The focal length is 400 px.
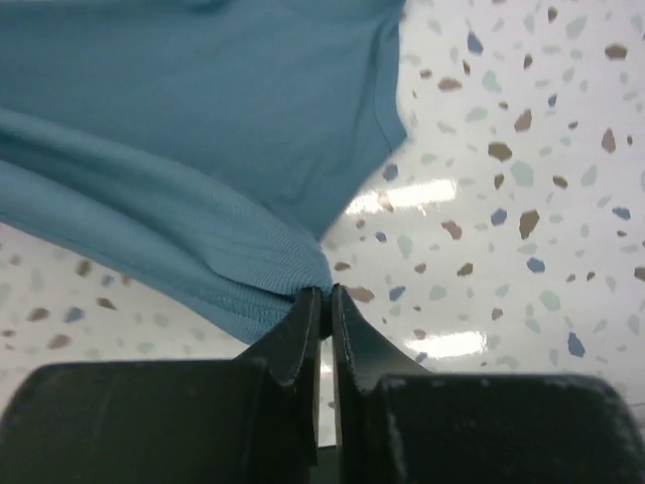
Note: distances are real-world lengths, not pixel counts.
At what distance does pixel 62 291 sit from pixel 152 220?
0.172m

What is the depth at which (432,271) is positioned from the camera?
338mm

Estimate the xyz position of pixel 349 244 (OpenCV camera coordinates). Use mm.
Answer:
(16, -3, 342)

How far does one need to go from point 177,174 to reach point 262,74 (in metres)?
0.157

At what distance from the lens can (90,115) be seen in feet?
1.137

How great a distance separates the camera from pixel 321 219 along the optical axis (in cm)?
34.0

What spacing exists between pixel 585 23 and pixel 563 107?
78 millimetres

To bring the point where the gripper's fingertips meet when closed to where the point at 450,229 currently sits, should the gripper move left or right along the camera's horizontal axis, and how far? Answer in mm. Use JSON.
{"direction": "right", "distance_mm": 104}

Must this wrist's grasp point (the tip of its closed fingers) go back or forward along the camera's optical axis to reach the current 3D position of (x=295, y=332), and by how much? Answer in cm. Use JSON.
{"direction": "back", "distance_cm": 5.2}

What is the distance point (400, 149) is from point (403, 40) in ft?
0.326

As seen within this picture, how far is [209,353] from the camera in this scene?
13.40 inches

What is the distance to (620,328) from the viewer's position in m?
0.328

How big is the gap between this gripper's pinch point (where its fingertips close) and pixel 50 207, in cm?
16.4

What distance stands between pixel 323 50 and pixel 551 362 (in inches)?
13.06

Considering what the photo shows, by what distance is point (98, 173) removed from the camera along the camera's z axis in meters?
0.267

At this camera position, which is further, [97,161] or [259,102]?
[259,102]

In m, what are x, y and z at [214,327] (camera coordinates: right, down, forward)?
(-0.100, 0.068, 0.341)

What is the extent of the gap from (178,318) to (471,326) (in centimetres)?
25.0

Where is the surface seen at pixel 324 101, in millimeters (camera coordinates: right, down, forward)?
(-6, -128, 345)

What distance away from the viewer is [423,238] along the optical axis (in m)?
0.340

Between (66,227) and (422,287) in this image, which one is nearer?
(66,227)

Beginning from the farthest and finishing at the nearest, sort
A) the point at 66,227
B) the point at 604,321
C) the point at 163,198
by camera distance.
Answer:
1. the point at 604,321
2. the point at 163,198
3. the point at 66,227

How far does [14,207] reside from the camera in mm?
208

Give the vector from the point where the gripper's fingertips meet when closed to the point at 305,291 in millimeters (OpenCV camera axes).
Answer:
(-7, -3, -14)

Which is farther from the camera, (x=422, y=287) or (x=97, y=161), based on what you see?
(x=422, y=287)

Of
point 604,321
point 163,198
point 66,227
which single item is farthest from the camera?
point 604,321

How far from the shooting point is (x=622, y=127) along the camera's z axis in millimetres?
339
